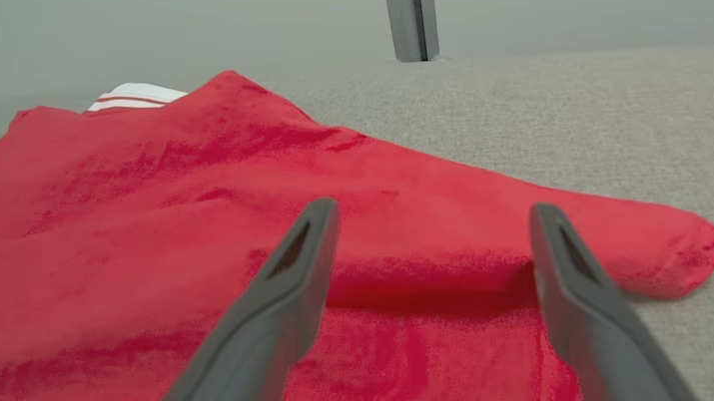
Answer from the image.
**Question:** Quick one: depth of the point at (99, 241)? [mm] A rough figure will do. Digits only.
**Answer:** 246

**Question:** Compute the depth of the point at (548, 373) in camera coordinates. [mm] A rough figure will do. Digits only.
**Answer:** 147

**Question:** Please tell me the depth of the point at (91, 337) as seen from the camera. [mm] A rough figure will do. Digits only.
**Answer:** 198

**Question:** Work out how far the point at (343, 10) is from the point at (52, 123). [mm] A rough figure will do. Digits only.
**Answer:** 429

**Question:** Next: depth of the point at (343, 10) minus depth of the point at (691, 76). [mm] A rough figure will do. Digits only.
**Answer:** 376

